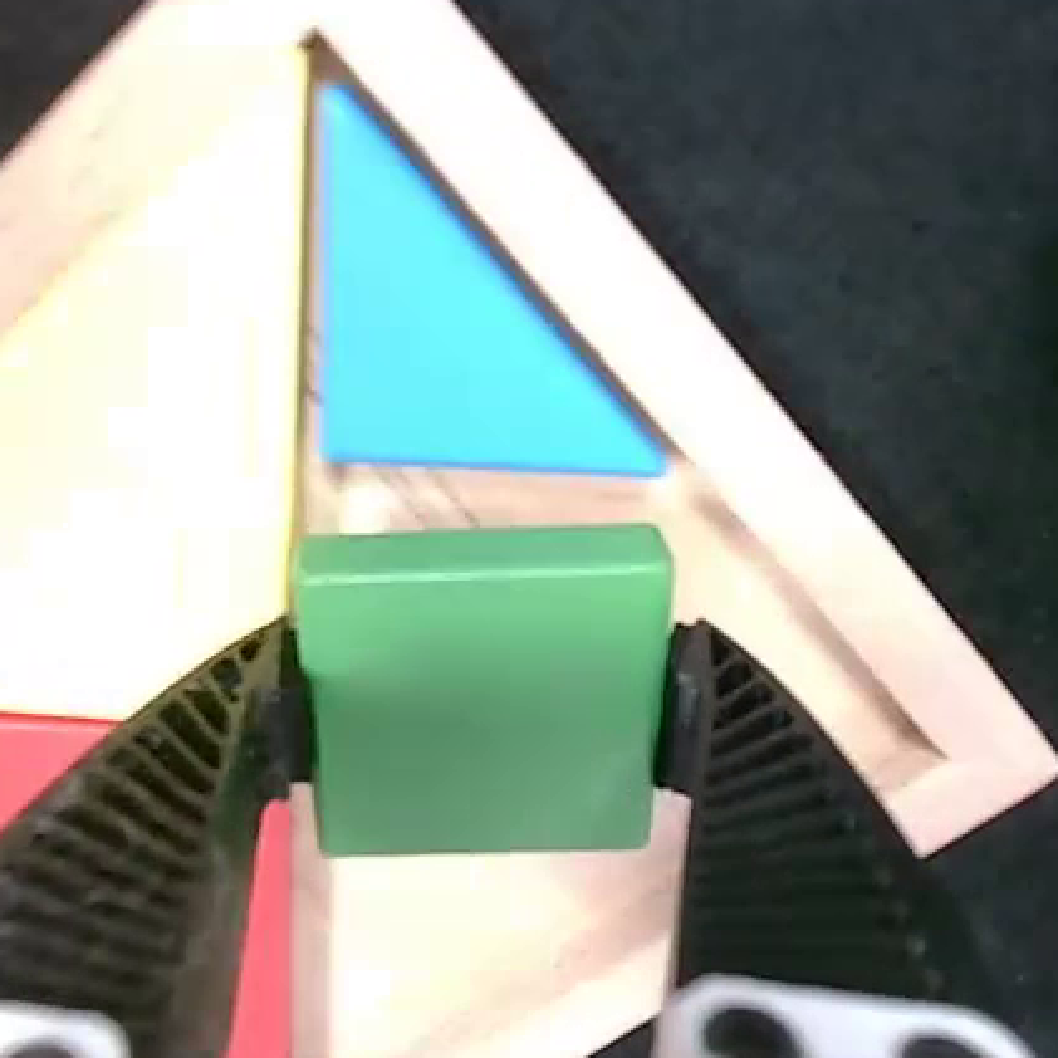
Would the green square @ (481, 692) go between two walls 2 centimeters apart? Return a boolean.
false
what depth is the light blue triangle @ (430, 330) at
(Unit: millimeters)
Estimated at 113 millimeters.
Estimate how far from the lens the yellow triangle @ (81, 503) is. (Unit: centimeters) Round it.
The camera is 12 centimeters from the yellow triangle @ (81, 503).
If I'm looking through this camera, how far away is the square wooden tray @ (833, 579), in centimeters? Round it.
Roughly 13 centimeters from the viewpoint.
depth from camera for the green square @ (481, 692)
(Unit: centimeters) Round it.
Close to 12 centimeters.
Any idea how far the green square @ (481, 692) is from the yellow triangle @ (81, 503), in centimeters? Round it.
Somewhere around 5 centimeters.
